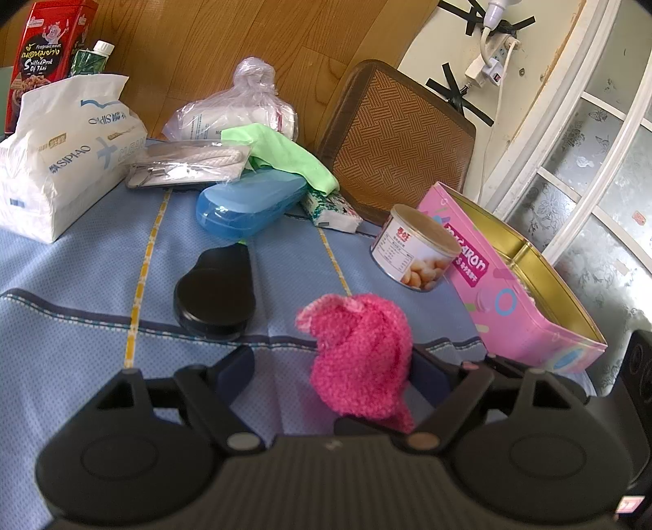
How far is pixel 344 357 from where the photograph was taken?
0.145 metres

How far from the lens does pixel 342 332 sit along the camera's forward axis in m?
0.150

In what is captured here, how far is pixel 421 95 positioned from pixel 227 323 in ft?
1.791

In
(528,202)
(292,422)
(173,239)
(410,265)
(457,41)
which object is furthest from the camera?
(528,202)

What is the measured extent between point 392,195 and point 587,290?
0.494 meters

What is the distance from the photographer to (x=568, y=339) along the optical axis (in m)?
0.263

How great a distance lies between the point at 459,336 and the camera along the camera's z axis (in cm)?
27.0

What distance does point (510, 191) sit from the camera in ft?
2.324

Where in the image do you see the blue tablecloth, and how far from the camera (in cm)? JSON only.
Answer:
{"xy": [82, 285], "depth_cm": 13.0}

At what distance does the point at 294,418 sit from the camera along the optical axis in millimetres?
142

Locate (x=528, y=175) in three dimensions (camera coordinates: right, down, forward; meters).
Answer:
(0.524, -0.277, 0.660)

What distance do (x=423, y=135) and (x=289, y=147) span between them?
34.2cm

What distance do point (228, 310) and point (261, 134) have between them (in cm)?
21.2

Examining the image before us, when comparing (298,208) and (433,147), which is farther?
(433,147)

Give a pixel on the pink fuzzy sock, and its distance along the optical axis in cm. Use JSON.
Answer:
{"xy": [359, 359], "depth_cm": 14.3}

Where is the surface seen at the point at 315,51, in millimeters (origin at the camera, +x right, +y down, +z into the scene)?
(-30, -368, 390)

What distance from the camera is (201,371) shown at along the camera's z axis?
0.313 ft

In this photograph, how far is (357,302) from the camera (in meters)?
0.158

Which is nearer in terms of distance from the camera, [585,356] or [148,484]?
[148,484]
